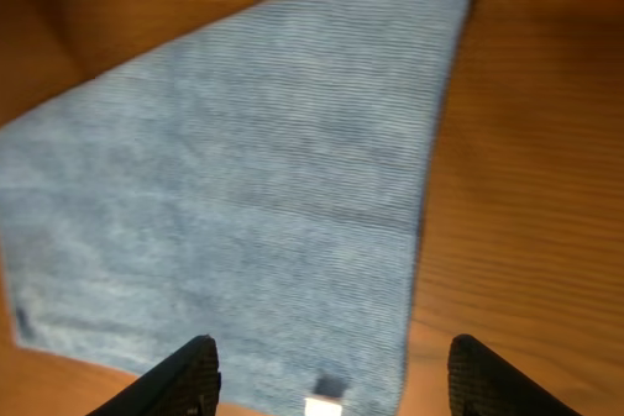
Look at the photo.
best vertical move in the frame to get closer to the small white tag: down
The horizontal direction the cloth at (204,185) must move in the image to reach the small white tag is right.
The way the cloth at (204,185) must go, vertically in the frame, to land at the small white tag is down.
